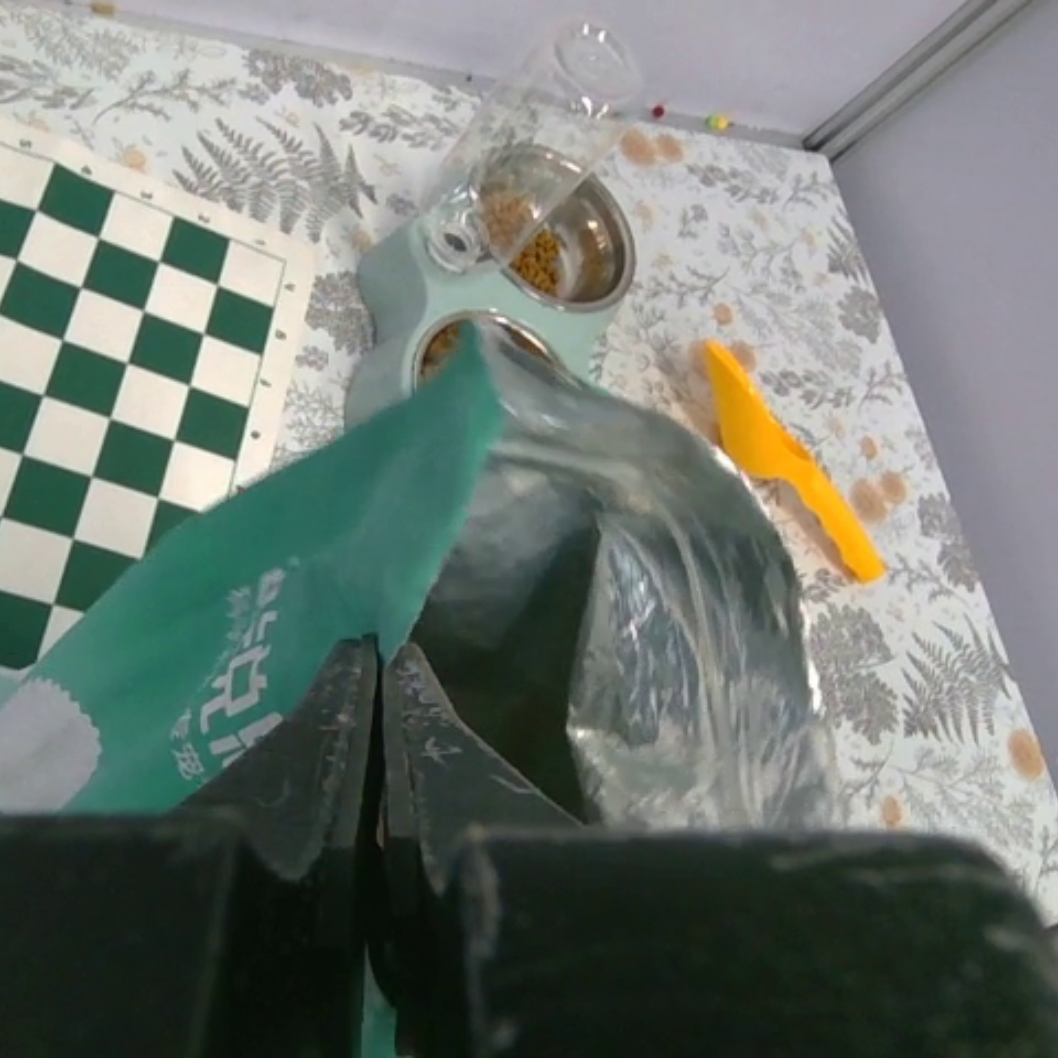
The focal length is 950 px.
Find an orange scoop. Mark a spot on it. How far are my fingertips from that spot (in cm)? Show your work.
Where the fingertips would meet: pixel (378, 658), depth ≈ 14.9 cm
Orange scoop: pixel (761, 446), depth ≈ 69.8 cm
Forward = object depth - fingertip depth = 69.8 - 14.9 = 54.9 cm
Right of the fingertips ≈ 27.5 cm
Down from the fingertips ≈ -8.7 cm
Straight-line distance = √(forward² + right² + down²) = √(54.9² + 27.5² + (-8.7)²) = 62.0 cm
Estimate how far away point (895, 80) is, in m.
0.867
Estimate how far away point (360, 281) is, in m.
0.632
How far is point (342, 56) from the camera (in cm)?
69.9
